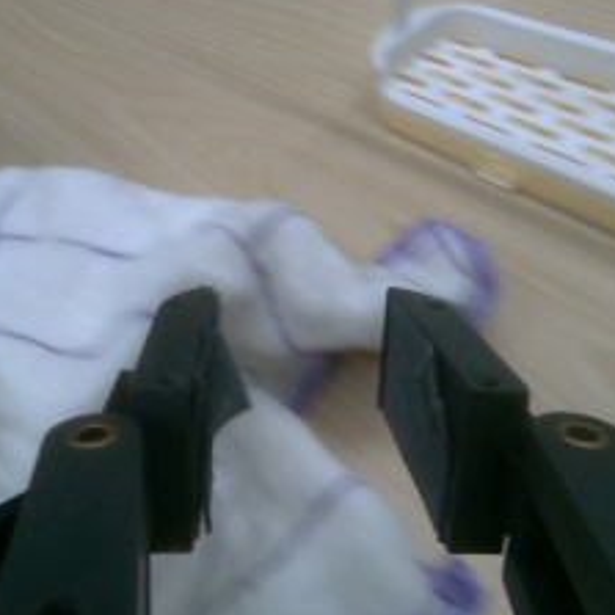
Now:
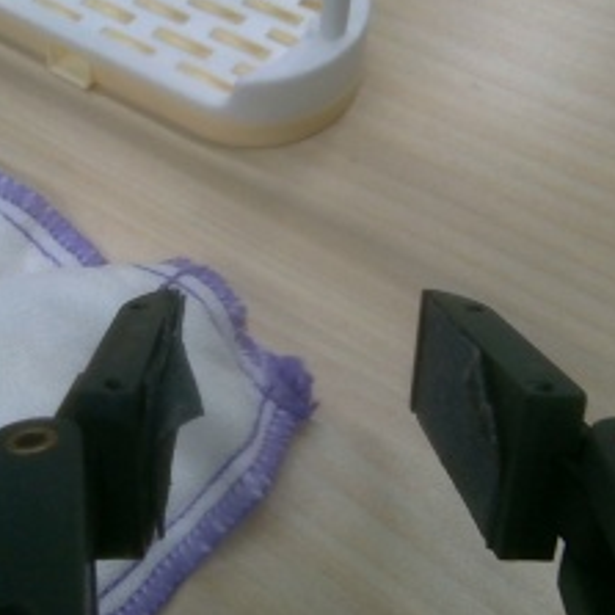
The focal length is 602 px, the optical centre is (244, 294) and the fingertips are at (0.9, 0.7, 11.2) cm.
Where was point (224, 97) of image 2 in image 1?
out of view
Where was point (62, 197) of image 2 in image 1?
[502, 275]
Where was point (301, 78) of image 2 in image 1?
out of view
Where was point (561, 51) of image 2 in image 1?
out of view
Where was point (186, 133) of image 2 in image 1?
[613, 234]
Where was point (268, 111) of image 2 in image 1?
out of view
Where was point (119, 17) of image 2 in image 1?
[545, 135]
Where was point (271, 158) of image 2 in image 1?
out of view
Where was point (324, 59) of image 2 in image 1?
out of view
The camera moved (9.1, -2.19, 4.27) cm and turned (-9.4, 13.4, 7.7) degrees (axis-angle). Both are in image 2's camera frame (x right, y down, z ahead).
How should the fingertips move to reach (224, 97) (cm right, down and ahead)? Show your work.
Match in image 1: out of view, so can't triangulate
Depth by eye ≈ 17.1 cm
Right of the camera = (x − centre x) × depth / focal length = (224 − 244) × 17.1 / 602 = -0.6 cm
Down from the camera = (y − centre y) × depth / focal length = (97 − 294) × 17.1 / 602 = -5.6 cm
Offset = (right, down, depth) − fingertips = (-0.6, -5.6, 17.1) − (0.9, 0.7, 11.2) = (-1.5, -6.3, 5.9) cm
Would the fingertips close on that exact spot? no
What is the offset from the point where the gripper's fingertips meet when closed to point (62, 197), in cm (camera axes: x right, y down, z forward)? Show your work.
Match in image 1: (502, 275)
Lens distortion: small
Without the rotation = (502, 275) rotated by (9.4, -13.4, -7.7) degrees = (341, 155)
Parallax in x = 341 − 62 = 279 px
Pixels from centre = 341 − 244 = 97 px
Depth = (focal length × move right − pixels from centre × move ahead) / parallax = (602 × 9.1 − 97 × 4.27) / 279 = (5478.2 − 414.19) / 279 = 5064.01 / 279 = 18.2 cm
Right of the camera = (x − centre x) × depth / focal length = (62 − 244) × 18.2 / 602 = -5.5 cm
Down from the camera = (y − centre y) × depth / focal length = (197 − 294) × 18.2 / 602 = -2.9 cm
Offset = (right, down, depth) − fingertips = (-5.5, -2.9, 18.2) − (0.9, 0.7, 11.2) = (-6.4, -3.6, 7.0) cm
Would the fingertips close on that exact spot? no
